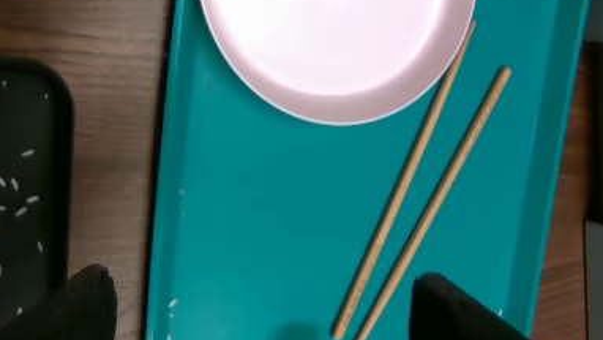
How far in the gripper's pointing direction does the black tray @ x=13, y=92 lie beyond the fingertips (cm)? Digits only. 17.6
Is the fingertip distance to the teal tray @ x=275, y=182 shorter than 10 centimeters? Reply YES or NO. NO
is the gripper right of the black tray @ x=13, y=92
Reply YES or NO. YES
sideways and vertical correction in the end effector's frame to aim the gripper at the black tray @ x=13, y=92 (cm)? 13.3 to the left, 3.8 down
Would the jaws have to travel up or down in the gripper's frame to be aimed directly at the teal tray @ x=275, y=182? down
